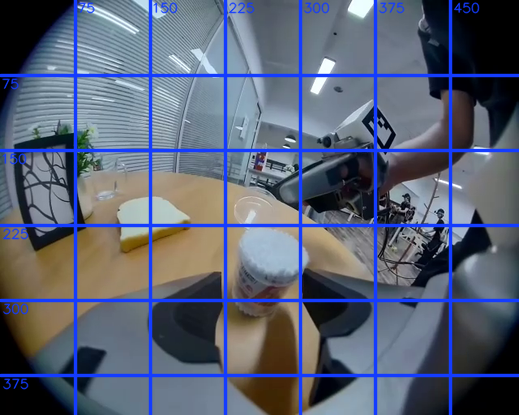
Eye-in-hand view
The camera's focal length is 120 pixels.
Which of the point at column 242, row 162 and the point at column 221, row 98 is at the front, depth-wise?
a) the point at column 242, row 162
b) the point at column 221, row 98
b)
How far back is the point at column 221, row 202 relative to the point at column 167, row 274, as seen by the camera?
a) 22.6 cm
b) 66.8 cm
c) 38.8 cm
a)
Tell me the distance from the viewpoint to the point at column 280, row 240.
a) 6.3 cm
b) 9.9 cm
b)
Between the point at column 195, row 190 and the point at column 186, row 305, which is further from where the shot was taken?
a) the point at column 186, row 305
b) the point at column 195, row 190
b)
